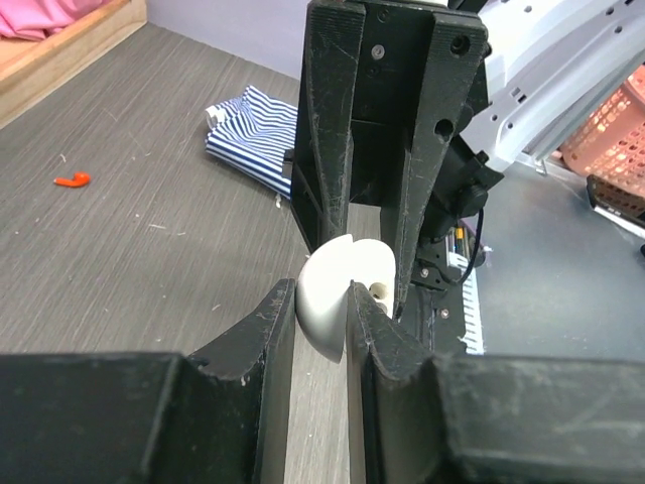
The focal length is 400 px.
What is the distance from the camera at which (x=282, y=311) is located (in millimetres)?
109

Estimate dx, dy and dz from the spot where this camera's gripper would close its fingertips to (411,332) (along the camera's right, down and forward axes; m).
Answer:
(0.103, 0.083, 0.296)

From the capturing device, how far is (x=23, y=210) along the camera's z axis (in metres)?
0.39

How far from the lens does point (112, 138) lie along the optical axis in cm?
47.4

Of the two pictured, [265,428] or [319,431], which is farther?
[319,431]

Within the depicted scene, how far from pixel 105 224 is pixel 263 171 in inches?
7.28

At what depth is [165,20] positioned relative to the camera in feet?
2.15

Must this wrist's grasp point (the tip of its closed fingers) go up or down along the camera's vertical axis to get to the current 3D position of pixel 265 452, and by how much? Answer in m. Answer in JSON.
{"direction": "down", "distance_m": 0.020}

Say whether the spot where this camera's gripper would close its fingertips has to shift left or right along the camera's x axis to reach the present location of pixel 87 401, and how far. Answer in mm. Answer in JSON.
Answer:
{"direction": "left", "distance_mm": 17}

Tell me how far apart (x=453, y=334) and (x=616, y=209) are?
0.51m

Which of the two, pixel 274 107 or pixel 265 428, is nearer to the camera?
pixel 265 428

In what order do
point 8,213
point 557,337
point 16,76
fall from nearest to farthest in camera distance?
point 8,213
point 16,76
point 557,337

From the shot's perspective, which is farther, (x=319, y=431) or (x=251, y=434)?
(x=319, y=431)

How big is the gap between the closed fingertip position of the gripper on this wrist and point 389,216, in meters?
0.06

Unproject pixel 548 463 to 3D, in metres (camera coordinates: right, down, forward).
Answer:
(0.017, 0.017, 0.029)

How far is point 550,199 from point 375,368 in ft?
2.47

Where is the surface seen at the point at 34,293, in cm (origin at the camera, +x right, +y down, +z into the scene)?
(-25.6, 4.5, 34.7)

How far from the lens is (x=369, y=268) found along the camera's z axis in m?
0.14

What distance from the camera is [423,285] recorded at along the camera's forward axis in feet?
1.59

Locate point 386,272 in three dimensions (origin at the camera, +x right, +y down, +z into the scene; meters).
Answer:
(0.024, 0.011, 0.148)

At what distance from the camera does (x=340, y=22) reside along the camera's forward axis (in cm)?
14.9

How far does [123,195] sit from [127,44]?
296 millimetres

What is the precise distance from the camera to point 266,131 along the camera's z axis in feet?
1.78

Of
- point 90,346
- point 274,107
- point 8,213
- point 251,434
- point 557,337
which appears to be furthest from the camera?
point 274,107

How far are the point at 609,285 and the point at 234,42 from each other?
2.392ft

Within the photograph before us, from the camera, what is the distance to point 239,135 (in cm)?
50.9

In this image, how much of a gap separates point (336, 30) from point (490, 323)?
0.43m
